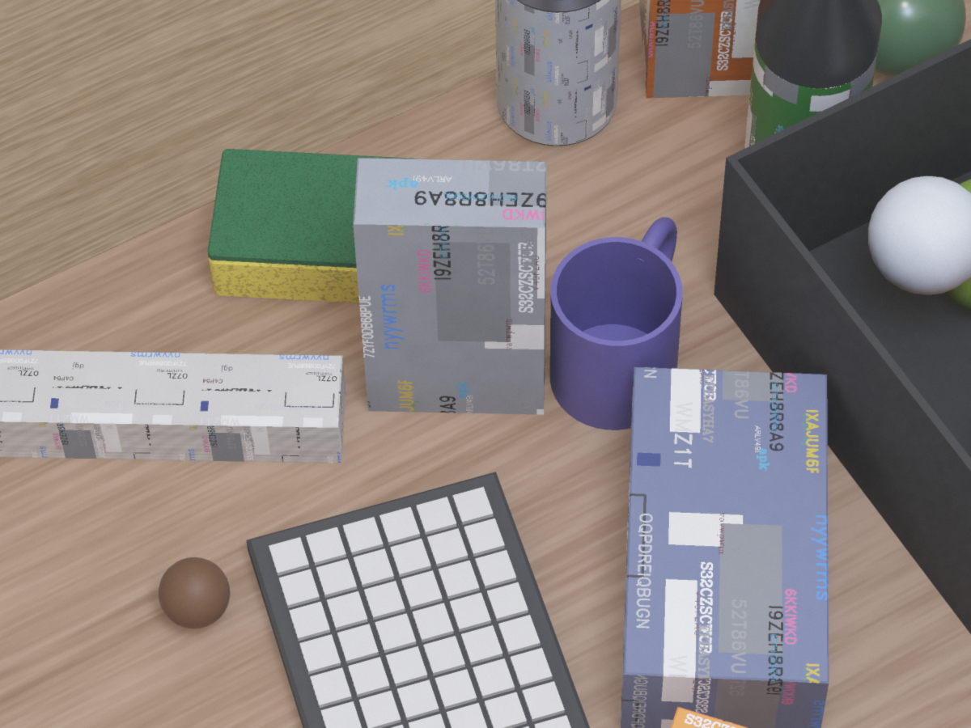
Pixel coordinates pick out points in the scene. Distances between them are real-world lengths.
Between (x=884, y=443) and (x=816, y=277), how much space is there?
89 millimetres

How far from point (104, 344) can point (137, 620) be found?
16.5 cm

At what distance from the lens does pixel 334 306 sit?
1642 mm

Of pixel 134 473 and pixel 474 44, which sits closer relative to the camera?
pixel 134 473

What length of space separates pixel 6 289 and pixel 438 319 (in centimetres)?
109.8

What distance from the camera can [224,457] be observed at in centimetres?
158.7

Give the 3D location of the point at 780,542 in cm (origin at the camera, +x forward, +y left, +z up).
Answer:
(149.2, -14.1, -8.5)

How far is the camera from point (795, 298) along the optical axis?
154.2cm

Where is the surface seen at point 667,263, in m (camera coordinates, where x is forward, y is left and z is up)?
(1.559, -0.091, 0.050)

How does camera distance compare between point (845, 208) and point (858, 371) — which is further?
point (845, 208)

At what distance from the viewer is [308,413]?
5.128ft

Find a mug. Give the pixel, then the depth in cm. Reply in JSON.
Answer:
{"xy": [613, 309], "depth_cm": 161.7}

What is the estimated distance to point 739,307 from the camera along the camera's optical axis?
161.8cm

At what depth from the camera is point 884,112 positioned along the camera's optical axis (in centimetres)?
158.3

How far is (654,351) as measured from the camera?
5.074 ft

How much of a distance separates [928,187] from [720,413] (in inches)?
6.00

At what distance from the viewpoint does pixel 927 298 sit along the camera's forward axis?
1.636 m
